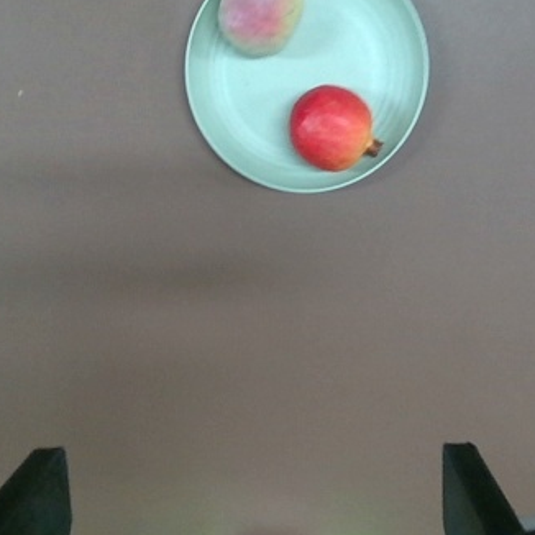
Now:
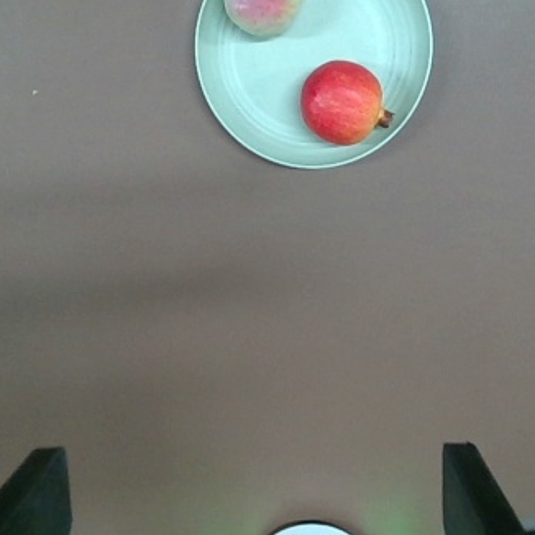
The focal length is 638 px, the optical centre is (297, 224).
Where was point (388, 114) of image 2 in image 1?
[377, 143]
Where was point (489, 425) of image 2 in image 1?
hidden
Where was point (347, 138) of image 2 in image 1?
[333, 165]
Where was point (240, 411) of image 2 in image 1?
[208, 429]
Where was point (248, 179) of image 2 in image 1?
[232, 197]
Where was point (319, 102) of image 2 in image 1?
[307, 126]
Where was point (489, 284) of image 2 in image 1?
[469, 320]
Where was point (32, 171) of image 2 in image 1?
[12, 172]
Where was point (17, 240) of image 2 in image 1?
out of view
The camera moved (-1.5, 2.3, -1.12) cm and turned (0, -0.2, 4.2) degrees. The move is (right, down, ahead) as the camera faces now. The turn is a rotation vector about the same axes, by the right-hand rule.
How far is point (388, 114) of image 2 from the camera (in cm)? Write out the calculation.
Match in image 1: (377, 143)
Lens distortion: small
Corrected for the turn = (377, 143) rotated by (0, 0.2, -4.2) degrees = (373, 137)
Disparity in y = 137 - 114 = 23 px
Pixels from centre = 137 - 224 = -87 px
Depth = (focal length * move down - pixels from centre * move ahead) / disparity = (638 * 2.3 - (-87) * (-1.12)) / 23 = (1467.4 - 97.44) / 23 = 1369.96 / 23 = 59.6 cm
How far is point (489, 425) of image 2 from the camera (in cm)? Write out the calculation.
Match in image 1: hidden, so can't triangulate
Depth ~ 71.8 cm
